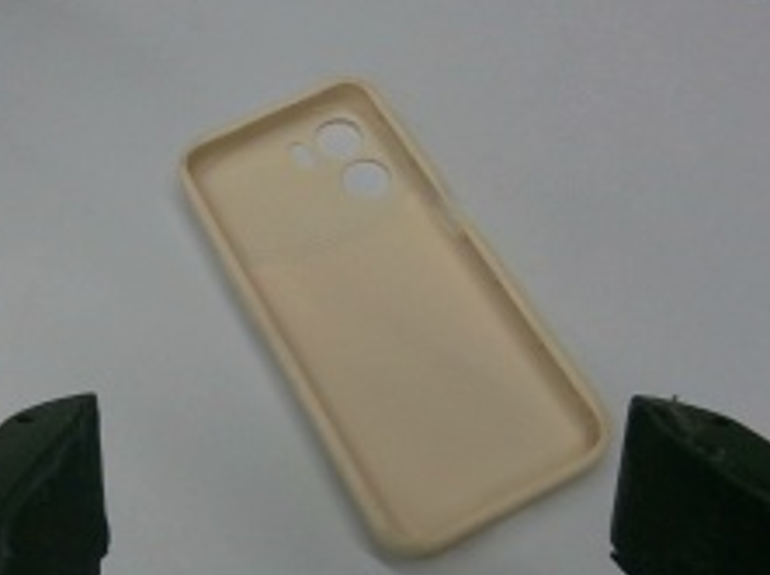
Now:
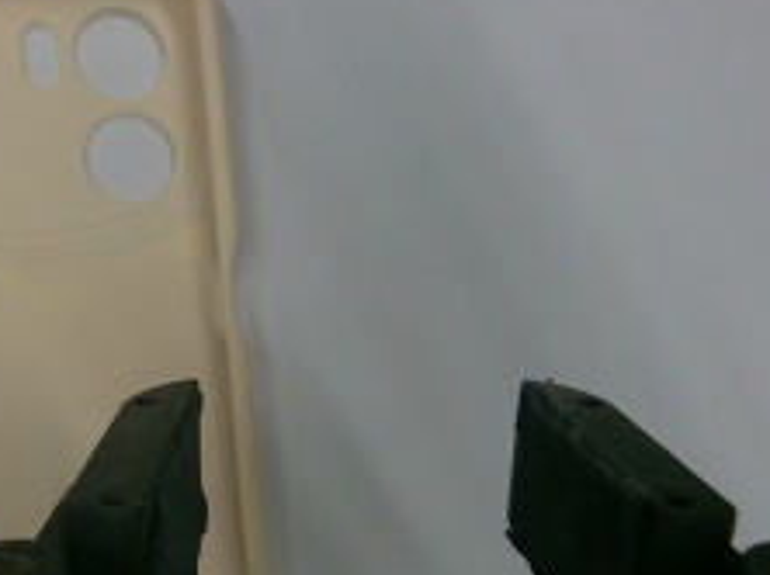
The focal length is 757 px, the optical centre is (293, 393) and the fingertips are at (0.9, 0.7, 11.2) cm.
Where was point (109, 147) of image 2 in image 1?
[352, 179]
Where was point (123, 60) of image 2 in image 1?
[341, 140]
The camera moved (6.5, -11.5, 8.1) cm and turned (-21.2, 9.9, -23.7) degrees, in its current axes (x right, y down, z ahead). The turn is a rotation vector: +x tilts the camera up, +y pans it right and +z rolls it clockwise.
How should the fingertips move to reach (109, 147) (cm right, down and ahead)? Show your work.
In image 1: (352, 179)
Lens distortion: small
Without the rotation = (352, 179) rotated by (21.2, -9.9, 23.7) degrees = (383, -139)
Parallax in y = -139 - 147 = -286 px
Pixels from centre = -139 - 393 = -532 px
Depth = (focal length · move down - pixels from centre · move ahead) / parallax = (757 · (-11.5) - (-532) · 8.1) / (-286) = (-8705.5 - (-4309.2)) / (-286) = -4396.3 / (-286) = 15.4 cm
Right of the camera = (x - centre x) · depth / focal length = (109 - 293) · 15.4 / 757 = -3.7 cm
Down from the camera = (y - centre y) · depth / focal length = (147 - 393) · 15.4 / 757 = -5.0 cm
Offset = (right, down, depth) - fingertips = (-3.7, -5.0, 15.4) - (0.9, 0.7, 11.2) = (-4.6, -5.7, 4.2) cm
Between the fingers? no
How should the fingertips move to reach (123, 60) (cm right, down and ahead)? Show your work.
In image 1: (341, 140)
Lens distortion: small
Without the rotation = (341, 140) rotated by (21.2, -9.9, 23.7) degrees = (393, -197)
Parallax in x = 393 - 123 = 270 px
Pixels from centre = 393 - 293 = 100 px
Depth = (focal length · move right - pixels from centre · move ahead) / parallax = (757 · 6.5 - 100 · 8.1) / 270 = (4920.5 - 810) / 270 = 4110.5 / 270 = 15.2 cm
Right of the camera = (x - centre x) · depth / focal length = (123 - 293) · 15.2 / 757 = -3.4 cm
Down from the camera = (y - centre y) · depth / focal length = (60 - 393) · 15.2 / 757 = -6.7 cm
Offset = (right, down, depth) - fingertips = (-3.4, -6.7, 15.2) - (0.9, 0.7, 11.2) = (-4.3, -7.4, 4.0) cm
Between the fingers? no
